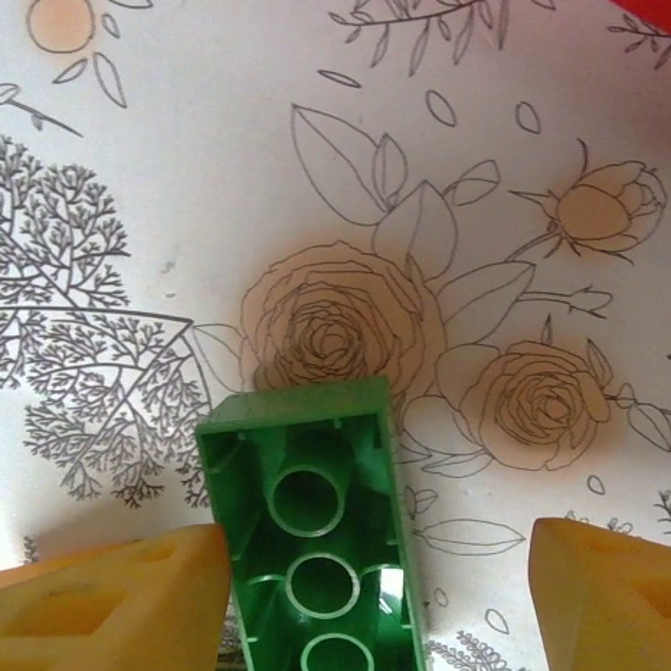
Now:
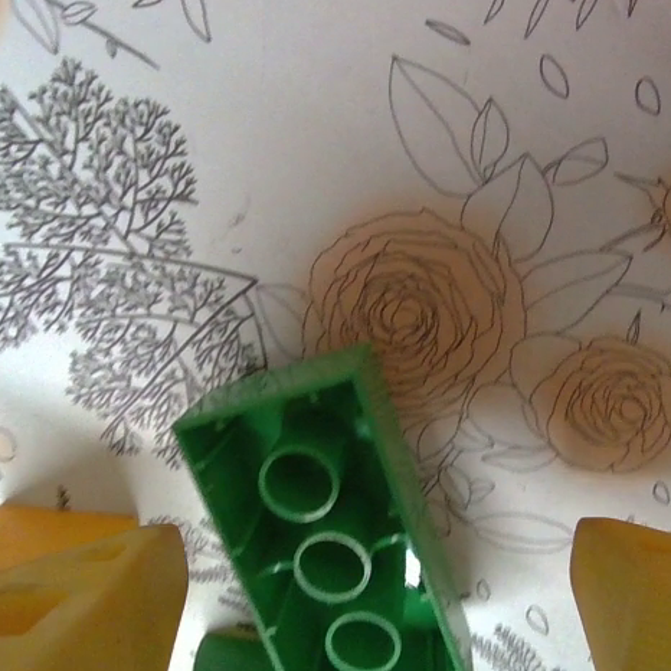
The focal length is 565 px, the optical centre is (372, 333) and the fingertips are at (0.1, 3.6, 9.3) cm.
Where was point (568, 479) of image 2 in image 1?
[507, 480]
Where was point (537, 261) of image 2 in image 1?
[448, 278]
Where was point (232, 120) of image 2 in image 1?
[153, 176]
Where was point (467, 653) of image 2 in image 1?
[427, 660]
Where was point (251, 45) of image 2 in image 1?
[163, 108]
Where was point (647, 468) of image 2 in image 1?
[579, 463]
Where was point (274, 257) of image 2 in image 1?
[205, 298]
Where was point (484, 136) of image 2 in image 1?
[384, 168]
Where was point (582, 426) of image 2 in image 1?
[512, 429]
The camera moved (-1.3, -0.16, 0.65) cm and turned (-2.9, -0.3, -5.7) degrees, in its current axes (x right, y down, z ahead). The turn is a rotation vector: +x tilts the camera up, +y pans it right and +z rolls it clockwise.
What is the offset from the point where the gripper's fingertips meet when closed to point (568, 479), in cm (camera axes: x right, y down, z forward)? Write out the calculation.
Match in image 1: (507, 480)
Lens distortion: small
Without the rotation = (507, 480) rotated by (2.9, 0.3, 5.7) degrees = (495, 463)
Parallax in x = 495 − 568 = -73 px
Pixels from centre = 495 − 372 = 123 px
Depth = (focal length × move right − pixels from centre × move ahead) ÷ parallax = (565 × (-1.3) − 123 × 0.65) ÷ (-73) = (-734.5 − 79.95) ÷ (-73) = -814.45 ÷ (-73) = 11.2 cm
Right of the camera = (x − centre x) × depth ÷ focal length = (568 − 372) × 11.2 ÷ 565 = 3.9 cm
Down from the camera = (y − centre y) × depth ÷ focal length = (479 − 333) × 11.2 ÷ 565 = 2.9 cm
Offset = (right, down, depth) − fingertips = (3.9, 2.9, 11.2) − (0.1, 3.6, 9.3) = (3.8, -0.7, 1.9) cm
Would closing now pinch that exact spot? no
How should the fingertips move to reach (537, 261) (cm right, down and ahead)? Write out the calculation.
Match in image 1: (448, 278)
Lens distortion: small
Without the rotation = (448, 278) rotated by (2.9, 0.3, 5.7) degrees = (458, 257)
Parallax in x = 458 − 537 = -79 px
Pixels from centre = 458 − 372 = 86 px
Depth = (focal length × move right − pixels from centre × move ahead) ÷ parallax = (565 × (-1.3) − 86 × 0.65) ÷ (-79) = (-734.5 − 55.9) ÷ (-79) = -790.4 ÷ (-79) = 10.0 cm
Right of the camera = (x − centre x) × depth ÷ focal length = (537 − 372) × 10.0 ÷ 565 = 2.9 cm
Down from the camera = (y − centre y) × depth ÷ focal length = (261 − 333) × 10.0 ÷ 565 = -1.3 cm
Offset = (right, down, depth) − fingertips = (2.9, -1.3, 10.0) − (0.1, 3.6, 9.3) = (2.8, -4.9, 0.7) cm
Would closing now pinch that exact spot? no
